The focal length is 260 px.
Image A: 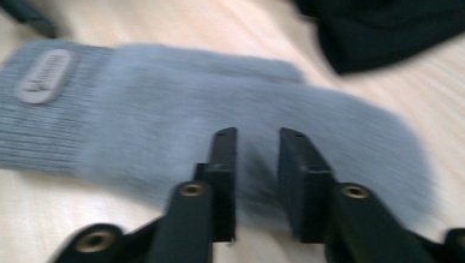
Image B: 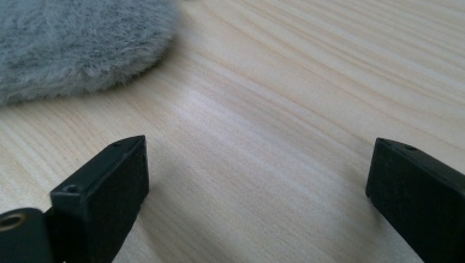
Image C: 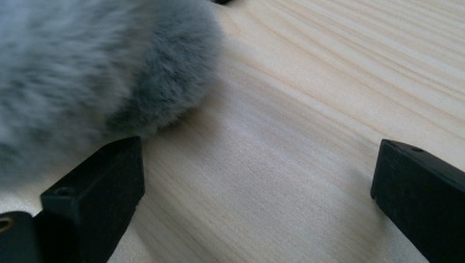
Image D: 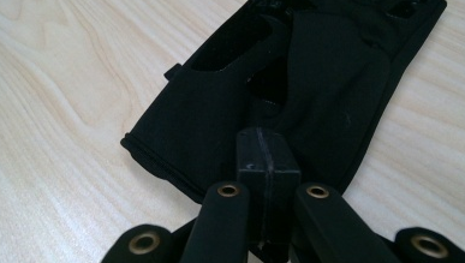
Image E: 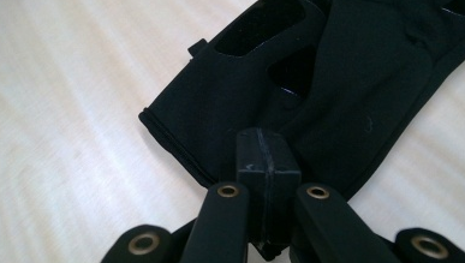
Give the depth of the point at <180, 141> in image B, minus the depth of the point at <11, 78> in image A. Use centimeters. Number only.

-6.1

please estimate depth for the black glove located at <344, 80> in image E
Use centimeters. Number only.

11.6

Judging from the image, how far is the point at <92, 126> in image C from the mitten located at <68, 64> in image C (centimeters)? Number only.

1.8

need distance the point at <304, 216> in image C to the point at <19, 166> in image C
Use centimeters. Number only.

9.0

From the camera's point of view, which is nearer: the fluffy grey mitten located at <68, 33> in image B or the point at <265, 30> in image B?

fluffy grey mitten located at <68, 33> in image B

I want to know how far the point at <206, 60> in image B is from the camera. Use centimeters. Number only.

13.4

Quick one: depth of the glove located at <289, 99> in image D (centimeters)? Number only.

10.5

